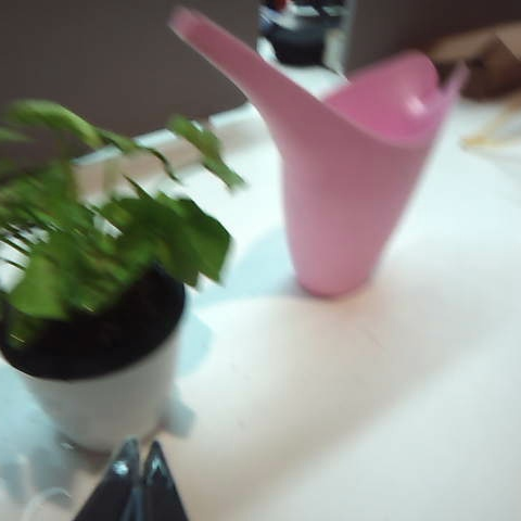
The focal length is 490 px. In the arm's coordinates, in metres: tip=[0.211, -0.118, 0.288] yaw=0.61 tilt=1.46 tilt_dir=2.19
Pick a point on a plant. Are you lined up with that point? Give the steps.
Plant: pixel (85, 250)
Going straight down, the gripper lands: below the image
Gap right in the image ≈ -0.054 m
Gap up in the image ≈ 0.162 m
Image right, in the arm's axes = (cos(yaw), sin(yaw)) = (cos(0.61), sin(0.61)) = (0.820, 0.573)
Image up, in the arm's axes = (-sin(yaw), cos(yaw)) = (-0.573, 0.820)
Move = gap right · image right + gap up · image up = -0.054 · (0.820, 0.573) + 0.162 · (-0.573, 0.820) = (-0.137, 0.102) m
Target = tip + move = (0.211, -0.118) + (-0.137, 0.102) = (0.074, -0.016) m
Distance to move = √((-0.137)² + 0.102²) = 0.171 m
Lined up (within 0.02 m)? 0.171 ≥ 0.02, so no
